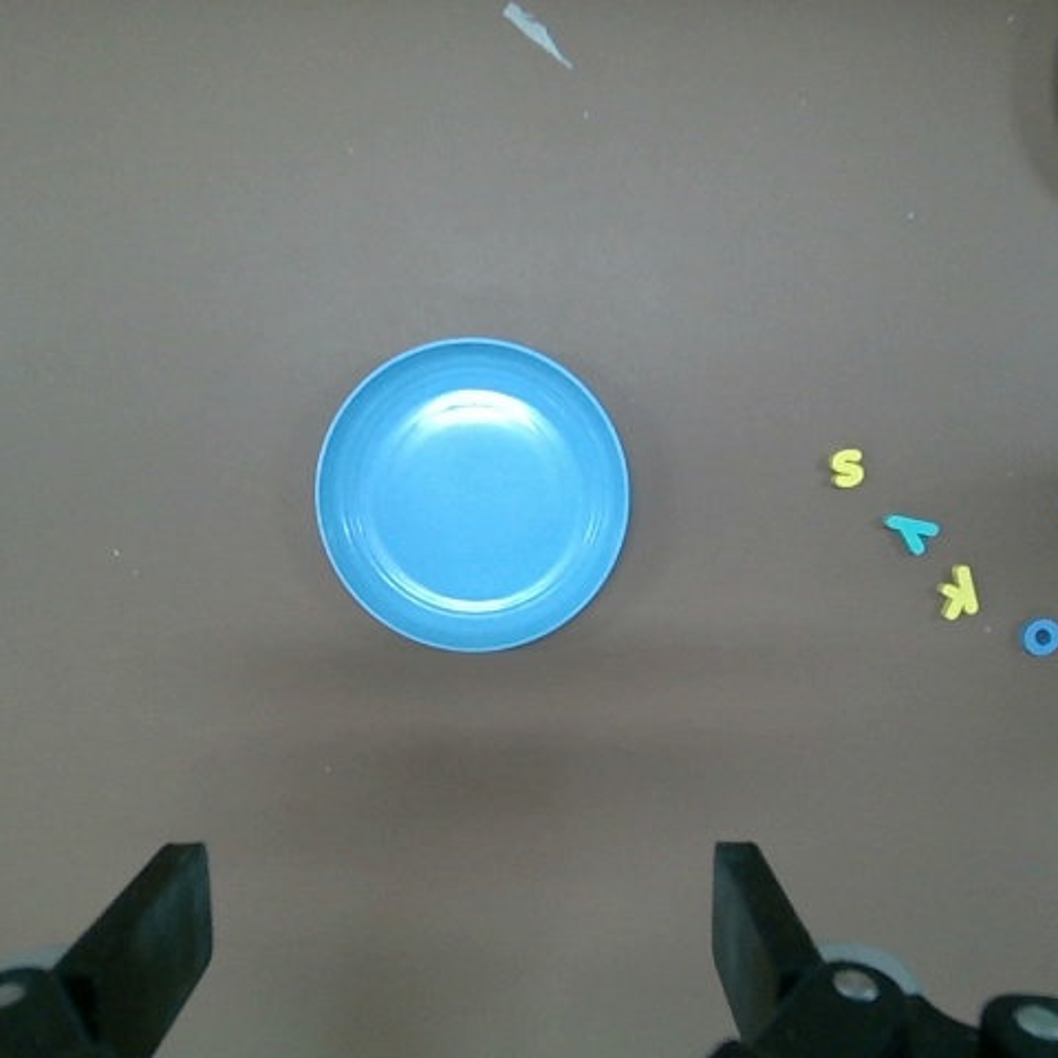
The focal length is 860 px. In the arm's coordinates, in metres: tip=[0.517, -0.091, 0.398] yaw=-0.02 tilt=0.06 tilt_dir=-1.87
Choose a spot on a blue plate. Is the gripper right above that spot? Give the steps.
Blue plate: at (470, 474)
Where the gripper would land: (512, 547)
Error right in the image ≈ -0.027 m
Error up in the image ≈ 0.047 m
Image right, in the arm's axes = (cos(yaw), sin(yaw)) = (cos(-0.02), sin(-0.02)) = (1.000, -0.020)
Image up, in the arm's axes = (-sin(yaw), cos(yaw)) = (0.020, 1.000)
Move = error right × image right + error up × image up = -0.027 × (1.000, -0.020) + 0.047 × (0.020, 1.000) = (-0.026, 0.048) m
Goal = tip + move = (0.517, -0.091) + (-0.026, 0.048) = (0.491, -0.043) m
Length of the move = √((-0.026)² + 0.048²) = 0.055 m
Lined up (within 0.02 m)? 0.055 ≥ 0.02, so no
